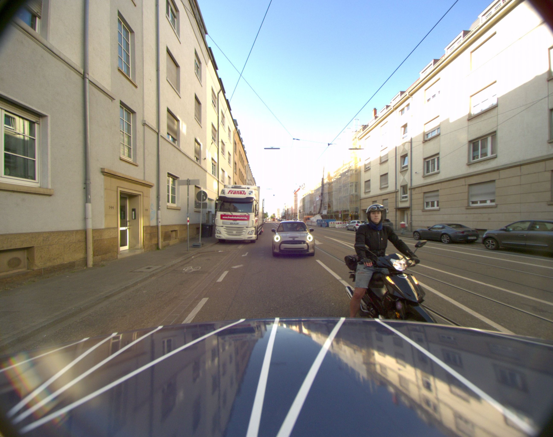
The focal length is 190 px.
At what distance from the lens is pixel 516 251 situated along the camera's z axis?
8.71m

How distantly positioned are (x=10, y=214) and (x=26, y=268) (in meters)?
1.21

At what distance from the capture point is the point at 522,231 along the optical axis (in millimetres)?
8571

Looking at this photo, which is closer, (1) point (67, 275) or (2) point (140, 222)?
(1) point (67, 275)

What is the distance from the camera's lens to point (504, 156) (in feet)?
40.0

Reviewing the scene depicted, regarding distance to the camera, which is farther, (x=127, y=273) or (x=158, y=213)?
(x=158, y=213)

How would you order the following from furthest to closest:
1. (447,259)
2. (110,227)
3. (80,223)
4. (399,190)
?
(399,190) > (447,259) > (110,227) > (80,223)

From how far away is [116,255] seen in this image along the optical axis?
21.9ft

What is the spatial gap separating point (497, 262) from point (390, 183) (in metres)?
18.3

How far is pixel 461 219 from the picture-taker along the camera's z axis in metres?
14.8

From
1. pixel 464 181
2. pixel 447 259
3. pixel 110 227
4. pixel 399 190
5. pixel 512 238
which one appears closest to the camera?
pixel 110 227

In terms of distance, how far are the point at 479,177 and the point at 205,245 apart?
62.8 ft

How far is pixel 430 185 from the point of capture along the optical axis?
17.7 meters

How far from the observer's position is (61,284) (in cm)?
465

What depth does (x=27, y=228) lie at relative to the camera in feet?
14.0

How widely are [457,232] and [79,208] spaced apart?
688 inches

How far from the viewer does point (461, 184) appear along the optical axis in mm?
14855

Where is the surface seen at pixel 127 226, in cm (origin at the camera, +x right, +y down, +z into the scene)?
(-601, 23, 778)

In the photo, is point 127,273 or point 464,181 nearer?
point 127,273

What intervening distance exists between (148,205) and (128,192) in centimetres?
127

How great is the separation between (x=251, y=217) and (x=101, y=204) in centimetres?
668

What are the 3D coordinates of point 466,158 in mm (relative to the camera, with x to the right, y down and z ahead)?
(14095, -4683, 14520)

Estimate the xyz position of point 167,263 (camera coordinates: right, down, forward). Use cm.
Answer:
(-391, 153, 687)
